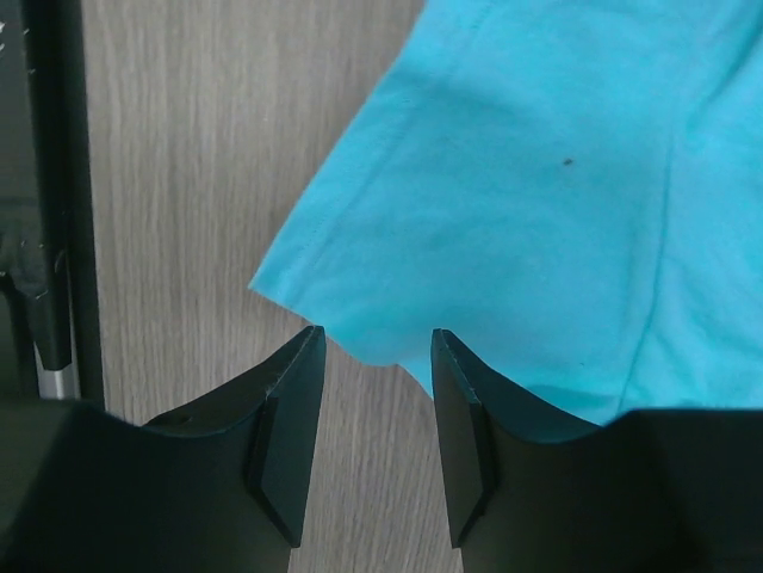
how far is the turquoise cloth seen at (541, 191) off the gripper centerline, left or right in cm? Digits only. Positive means right.
Answer:
6.6
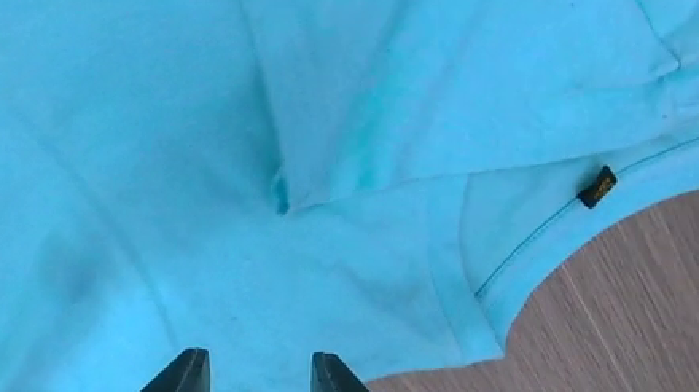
how far is the turquoise cloth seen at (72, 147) off the gripper centerline, left or right in cm? Digits only. Positive means right.
Answer:
-7.0
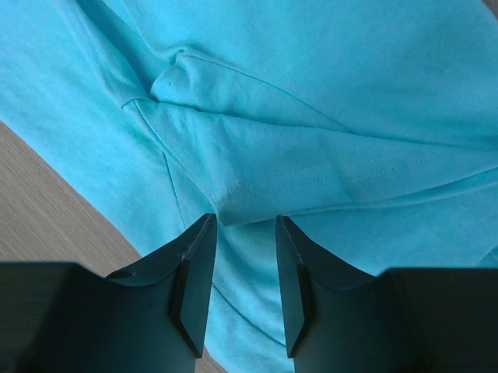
how far is the turquoise cloth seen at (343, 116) off the gripper centerline, left or right in cm? Digits only. Use signs: + is right.
Answer:
4.8
